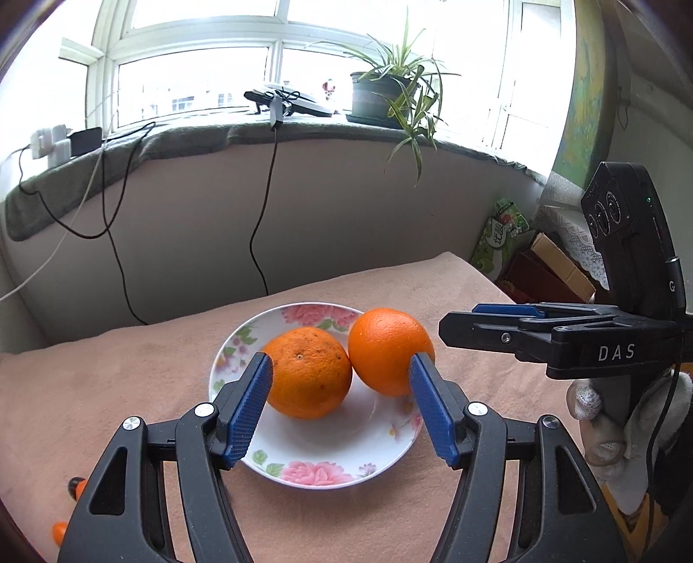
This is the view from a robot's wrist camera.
in the picture how much farther away the surface at (x=534, y=113) is than the surface at (x=218, y=272)
A rough figure will do.
My estimate is 79 centimetres.
Work out how far the surface at (x=178, y=206) is from the camera's viewpoint. A rough figure will do.
Approximately 31 centimetres.
Range to the surface at (x=316, y=402)? A rough figure will do.
I'd say 17 centimetres.
Estimate how far the surface at (x=316, y=402) lies from the surface at (x=218, y=272) in the physical scene. A rough figure will do.
It's about 32 centimetres.
